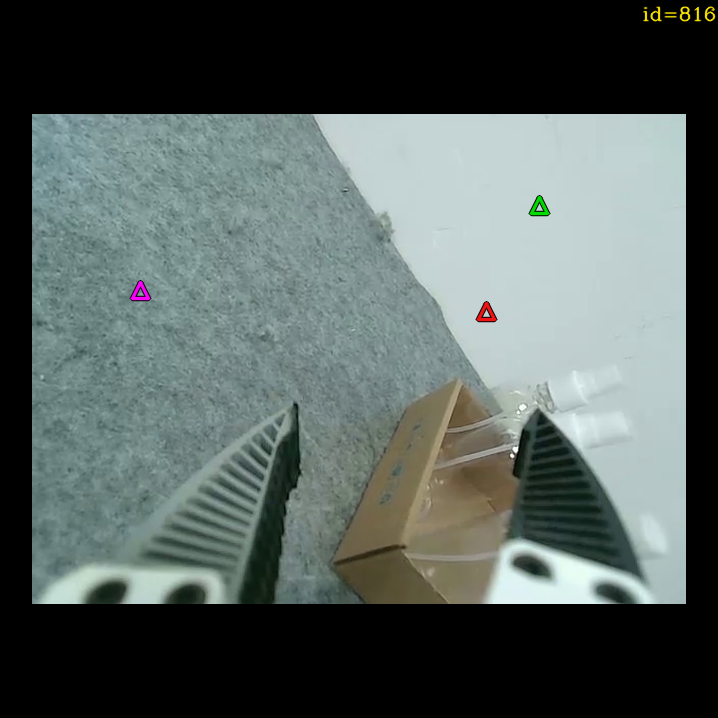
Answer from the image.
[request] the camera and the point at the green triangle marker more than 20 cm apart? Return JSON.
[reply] {"answer": true}
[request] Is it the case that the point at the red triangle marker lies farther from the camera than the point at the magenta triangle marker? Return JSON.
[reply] {"answer": true}
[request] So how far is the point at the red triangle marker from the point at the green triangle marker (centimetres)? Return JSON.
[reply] {"answer_cm": 11.3}
